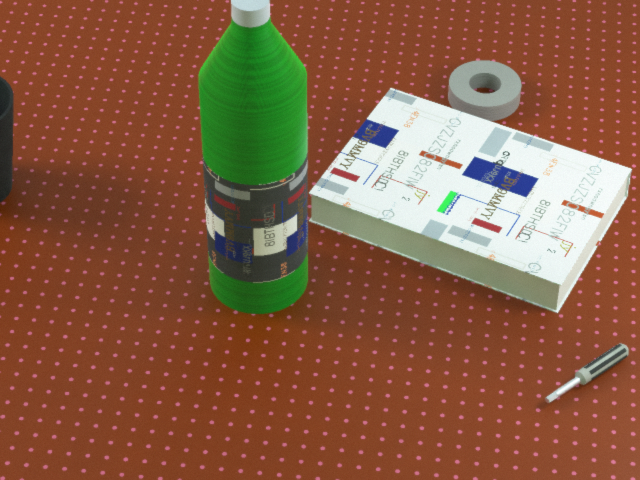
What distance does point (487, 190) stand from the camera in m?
1.67

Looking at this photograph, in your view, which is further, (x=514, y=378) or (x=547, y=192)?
(x=547, y=192)

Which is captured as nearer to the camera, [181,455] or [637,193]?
[181,455]

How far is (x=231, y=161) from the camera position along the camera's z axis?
1.48 m

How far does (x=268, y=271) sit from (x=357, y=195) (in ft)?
0.46

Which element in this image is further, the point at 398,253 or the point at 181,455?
the point at 398,253

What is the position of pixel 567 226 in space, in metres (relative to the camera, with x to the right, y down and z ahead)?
(0.221, -0.012, 1.632)

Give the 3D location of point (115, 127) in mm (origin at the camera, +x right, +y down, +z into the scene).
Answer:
(-200, -110, 1781)

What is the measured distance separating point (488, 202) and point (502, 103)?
0.16 m

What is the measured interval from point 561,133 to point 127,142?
1.383ft

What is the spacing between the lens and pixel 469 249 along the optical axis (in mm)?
1611

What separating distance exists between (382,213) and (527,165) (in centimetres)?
15.0

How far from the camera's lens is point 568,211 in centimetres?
164.6

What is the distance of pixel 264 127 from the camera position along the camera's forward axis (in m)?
1.45

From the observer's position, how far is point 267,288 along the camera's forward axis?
1583 mm

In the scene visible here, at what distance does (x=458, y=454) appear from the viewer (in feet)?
4.90

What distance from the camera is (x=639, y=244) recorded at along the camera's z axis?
166.7 cm
